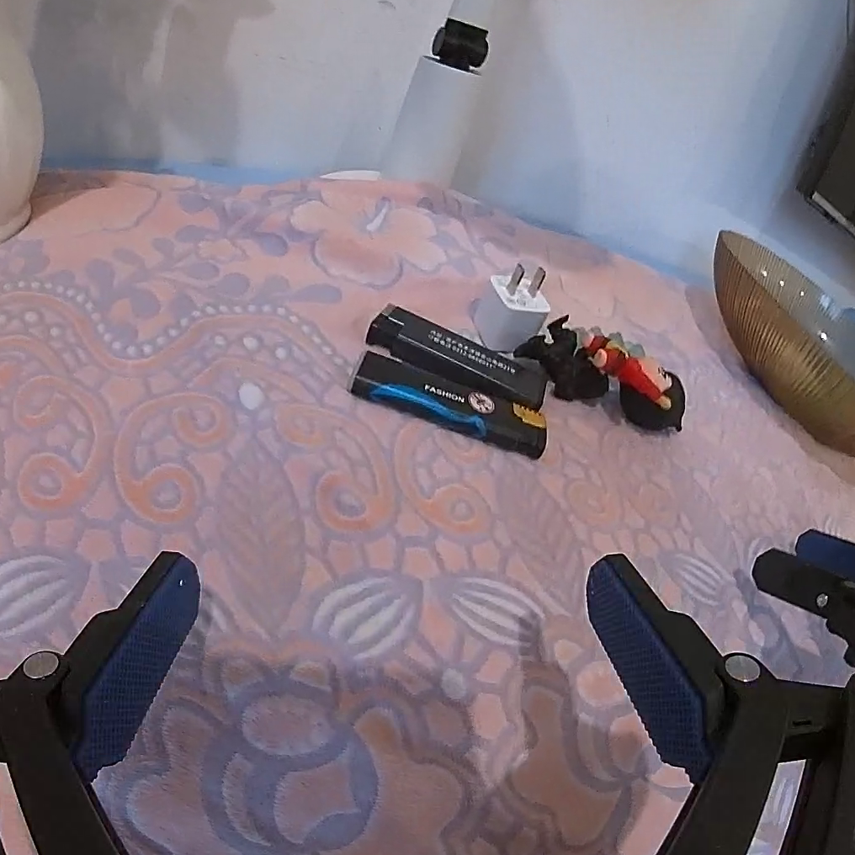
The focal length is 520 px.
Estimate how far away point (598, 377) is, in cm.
22.5
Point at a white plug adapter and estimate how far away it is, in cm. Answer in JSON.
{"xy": [512, 310], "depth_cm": 23.1}
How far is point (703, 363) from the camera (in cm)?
31.5
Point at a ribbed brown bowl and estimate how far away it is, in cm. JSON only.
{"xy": [816, 363], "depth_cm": 24.2}
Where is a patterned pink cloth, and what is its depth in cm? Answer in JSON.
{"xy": [391, 735], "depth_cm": 11.3}
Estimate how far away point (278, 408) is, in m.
0.182
